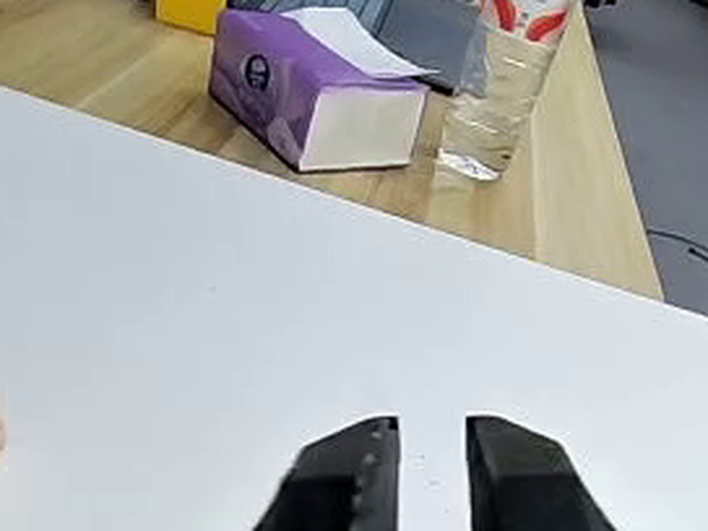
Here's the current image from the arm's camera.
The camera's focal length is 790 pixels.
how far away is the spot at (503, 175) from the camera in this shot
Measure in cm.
68 centimeters.
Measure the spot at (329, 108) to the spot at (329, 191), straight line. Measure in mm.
52 millimeters.
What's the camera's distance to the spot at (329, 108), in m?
0.53 meters.
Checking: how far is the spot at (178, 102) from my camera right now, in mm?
621 millimeters.
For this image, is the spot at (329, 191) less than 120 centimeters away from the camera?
Yes.
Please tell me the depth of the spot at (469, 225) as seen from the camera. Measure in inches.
23 inches.
